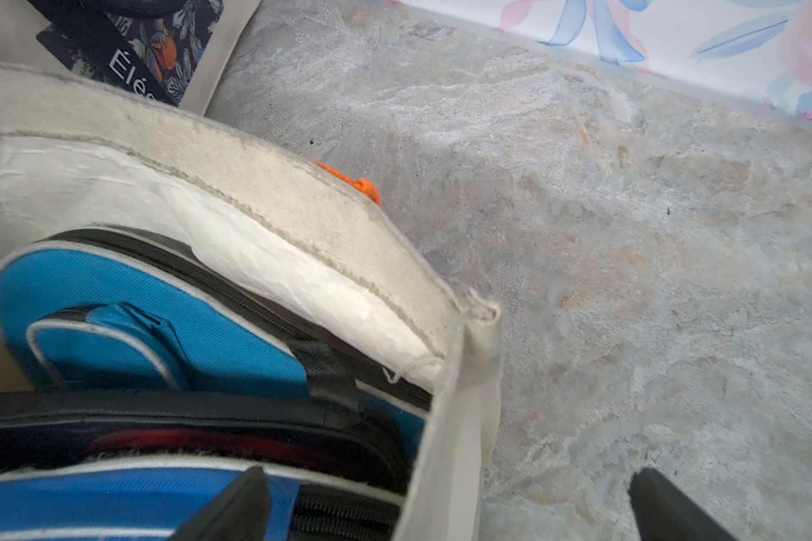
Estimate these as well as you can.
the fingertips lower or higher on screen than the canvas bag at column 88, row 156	lower
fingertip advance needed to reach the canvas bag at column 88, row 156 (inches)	5
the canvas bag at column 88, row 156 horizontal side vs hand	left
